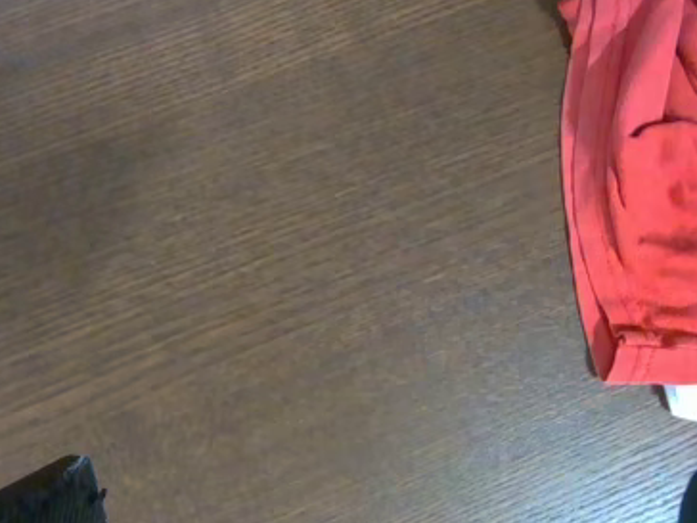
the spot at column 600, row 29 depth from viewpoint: 26.2 cm.
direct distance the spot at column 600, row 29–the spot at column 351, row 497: 22.3 cm.
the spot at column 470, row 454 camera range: 25.3 cm.
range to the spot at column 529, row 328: 26.0 cm.
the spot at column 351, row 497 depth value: 24.9 cm.
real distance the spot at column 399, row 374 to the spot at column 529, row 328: 5.9 cm.
